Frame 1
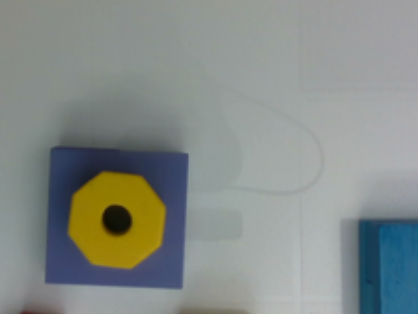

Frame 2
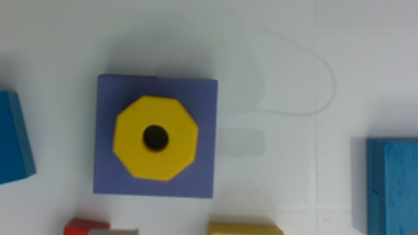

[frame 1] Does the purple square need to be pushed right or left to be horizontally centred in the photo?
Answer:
right
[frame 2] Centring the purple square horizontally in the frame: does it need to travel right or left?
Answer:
right
